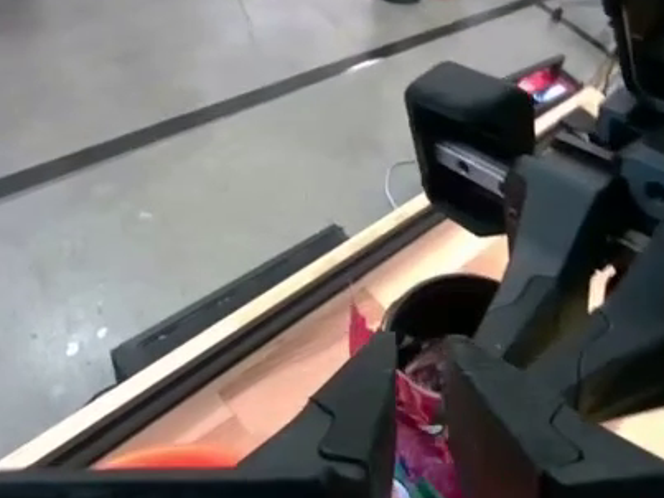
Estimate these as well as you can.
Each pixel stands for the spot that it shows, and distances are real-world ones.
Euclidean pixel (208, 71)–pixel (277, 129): 0.4 metres.
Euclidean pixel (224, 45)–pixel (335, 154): 0.7 metres.
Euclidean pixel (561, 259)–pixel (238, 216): 1.5 metres.
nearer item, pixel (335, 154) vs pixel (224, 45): Pixel (335, 154).
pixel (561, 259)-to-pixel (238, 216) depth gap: 1.5 metres.
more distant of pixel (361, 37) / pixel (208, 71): Pixel (361, 37).
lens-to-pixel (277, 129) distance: 1.9 metres.
